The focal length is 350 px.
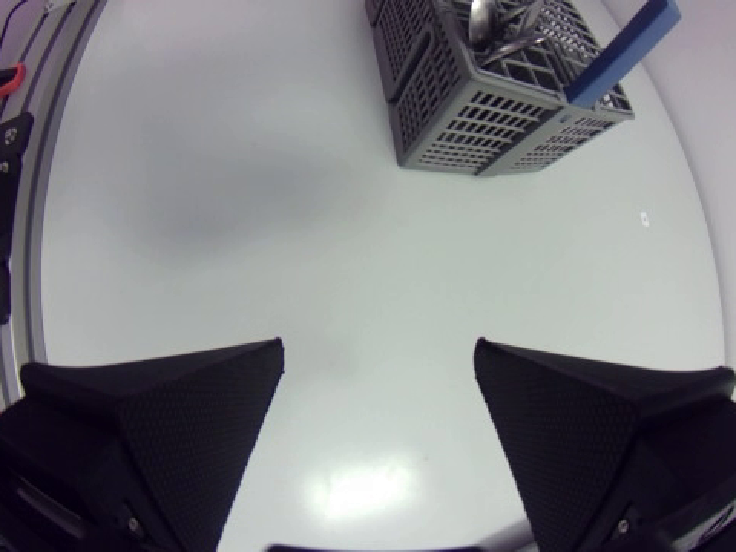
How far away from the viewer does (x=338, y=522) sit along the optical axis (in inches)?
7.96

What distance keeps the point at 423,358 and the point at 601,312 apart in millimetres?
196

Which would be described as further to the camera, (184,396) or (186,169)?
(186,169)

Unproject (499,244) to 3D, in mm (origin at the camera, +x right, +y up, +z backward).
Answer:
(105, 25, -265)

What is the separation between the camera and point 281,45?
248 mm

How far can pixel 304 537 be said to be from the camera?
0.638ft

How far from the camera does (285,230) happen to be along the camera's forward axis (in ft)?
0.745

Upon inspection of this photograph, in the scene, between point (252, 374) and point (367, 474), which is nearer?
point (252, 374)

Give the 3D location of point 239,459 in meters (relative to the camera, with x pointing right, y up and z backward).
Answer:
(-0.038, -0.054, -0.087)

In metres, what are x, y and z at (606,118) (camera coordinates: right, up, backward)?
(0.154, 0.100, -0.170)

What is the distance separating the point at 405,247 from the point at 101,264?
0.721 feet

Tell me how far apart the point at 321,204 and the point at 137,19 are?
0.950ft

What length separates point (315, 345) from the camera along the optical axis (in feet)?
0.722

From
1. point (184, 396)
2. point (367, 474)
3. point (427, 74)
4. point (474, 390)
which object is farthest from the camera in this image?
point (474, 390)

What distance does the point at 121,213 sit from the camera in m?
0.200

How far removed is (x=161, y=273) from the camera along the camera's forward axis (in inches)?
7.98

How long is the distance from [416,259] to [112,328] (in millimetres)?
220

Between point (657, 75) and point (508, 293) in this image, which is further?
point (657, 75)

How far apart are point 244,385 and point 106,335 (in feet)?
0.568

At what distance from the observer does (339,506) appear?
0.672 feet

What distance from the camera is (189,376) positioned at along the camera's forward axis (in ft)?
0.214

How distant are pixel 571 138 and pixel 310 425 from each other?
264 millimetres

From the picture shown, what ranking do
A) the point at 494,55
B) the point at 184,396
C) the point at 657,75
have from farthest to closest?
the point at 657,75
the point at 494,55
the point at 184,396
